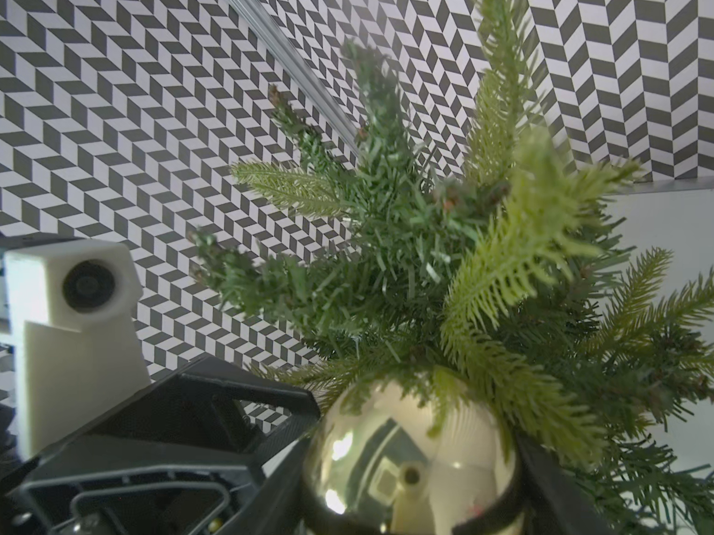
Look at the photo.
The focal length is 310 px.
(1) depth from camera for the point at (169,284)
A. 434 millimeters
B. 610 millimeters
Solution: B
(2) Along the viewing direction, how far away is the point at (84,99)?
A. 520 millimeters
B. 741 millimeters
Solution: A
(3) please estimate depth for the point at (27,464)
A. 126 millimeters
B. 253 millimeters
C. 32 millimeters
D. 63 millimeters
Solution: A
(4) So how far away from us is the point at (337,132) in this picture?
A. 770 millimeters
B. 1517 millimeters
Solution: A
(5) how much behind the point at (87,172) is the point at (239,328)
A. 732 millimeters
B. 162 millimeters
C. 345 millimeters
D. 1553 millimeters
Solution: B
